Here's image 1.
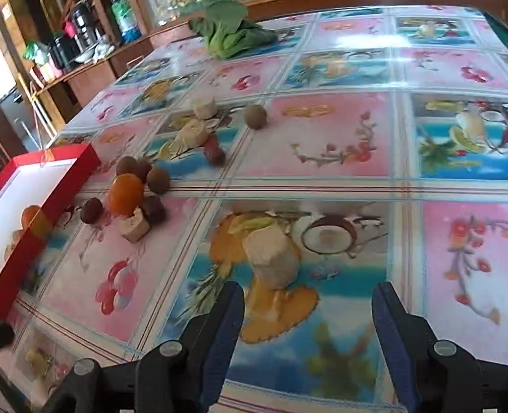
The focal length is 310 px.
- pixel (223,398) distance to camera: 129 millimeters
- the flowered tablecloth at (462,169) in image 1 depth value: 180 millimeters
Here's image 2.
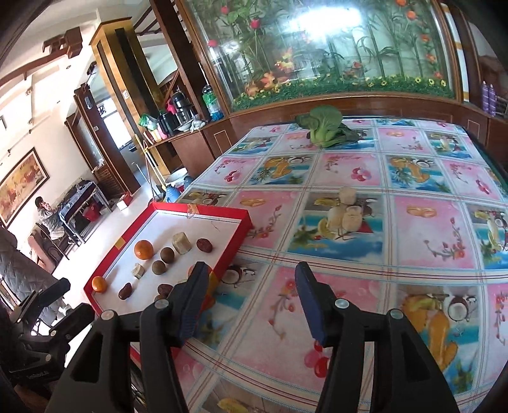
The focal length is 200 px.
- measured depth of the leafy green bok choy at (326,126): 388 millimeters
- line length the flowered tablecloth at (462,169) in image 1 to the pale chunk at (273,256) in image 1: 146 millimeters
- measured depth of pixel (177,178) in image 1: 273 millimeters
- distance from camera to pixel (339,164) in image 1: 221 millimeters
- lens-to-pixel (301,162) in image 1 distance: 235 millimeters
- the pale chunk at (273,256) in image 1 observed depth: 152 millimeters
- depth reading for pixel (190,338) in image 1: 83 millimeters
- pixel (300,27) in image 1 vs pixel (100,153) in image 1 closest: pixel (100,153) in image 1
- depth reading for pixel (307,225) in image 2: 265 millimeters
